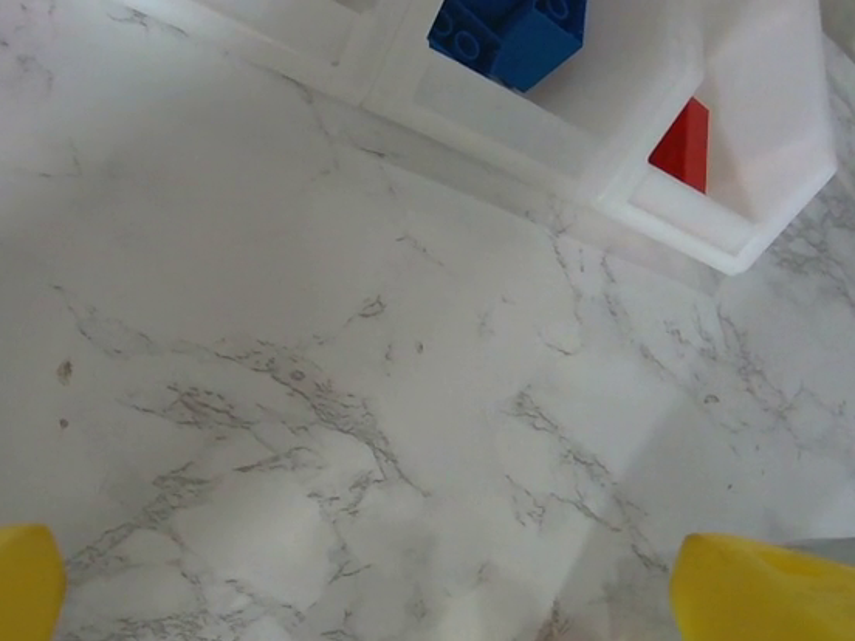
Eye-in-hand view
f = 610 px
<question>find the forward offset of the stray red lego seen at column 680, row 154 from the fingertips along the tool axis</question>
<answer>10.6 inches</answer>
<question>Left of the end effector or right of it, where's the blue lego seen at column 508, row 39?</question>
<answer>right</answer>
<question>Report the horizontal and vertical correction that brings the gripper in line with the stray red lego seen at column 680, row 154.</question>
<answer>right: 6.5 inches, up: 0.6 inches</answer>
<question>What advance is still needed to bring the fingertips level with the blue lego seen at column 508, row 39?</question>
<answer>9.7 inches</answer>
